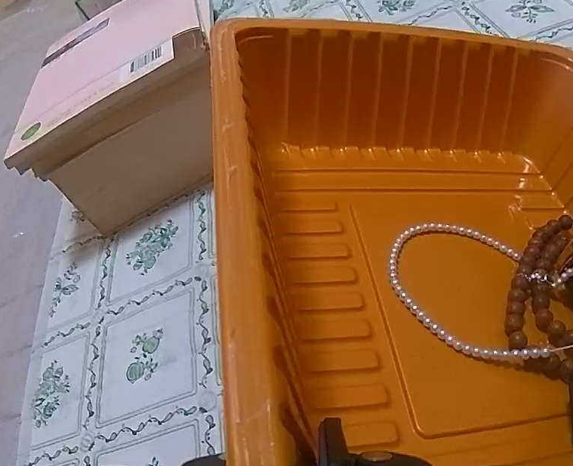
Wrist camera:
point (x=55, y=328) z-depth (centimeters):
39.8
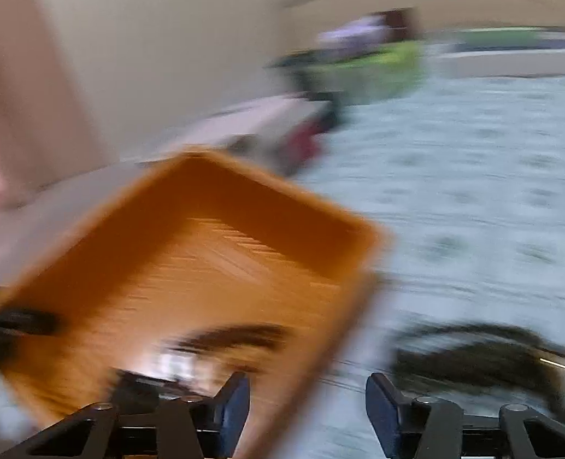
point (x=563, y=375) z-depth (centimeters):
19.9
